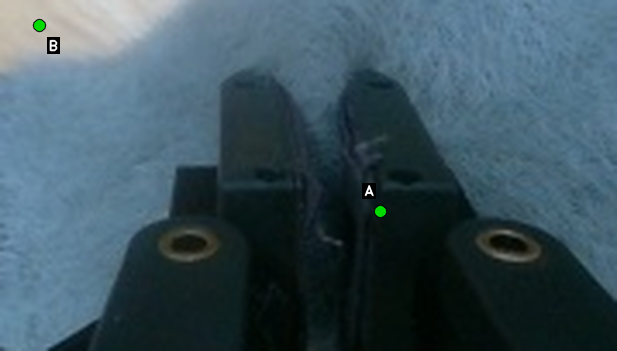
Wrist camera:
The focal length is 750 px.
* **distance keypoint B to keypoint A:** 11 centimetres
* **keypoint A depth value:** 8 centimetres
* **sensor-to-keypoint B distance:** 16 centimetres
